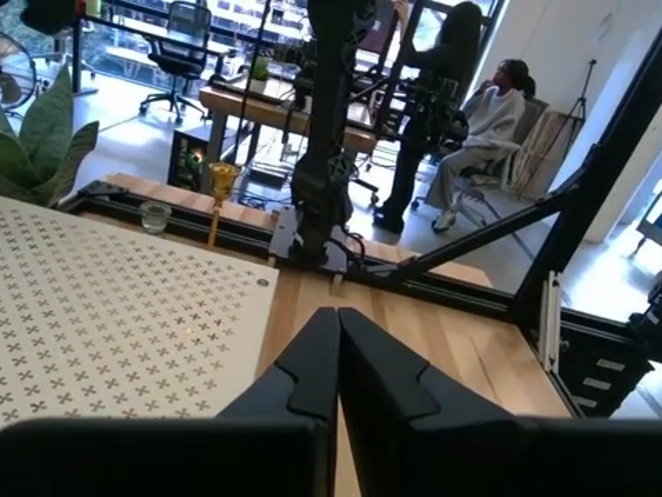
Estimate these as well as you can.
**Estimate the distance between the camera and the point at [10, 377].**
Approx. 20.8 centimetres

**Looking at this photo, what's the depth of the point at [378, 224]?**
Approx. 341.4 centimetres

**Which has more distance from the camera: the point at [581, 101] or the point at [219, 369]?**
The point at [581, 101]

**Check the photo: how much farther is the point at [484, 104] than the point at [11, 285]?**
Approx. 334.1 centimetres

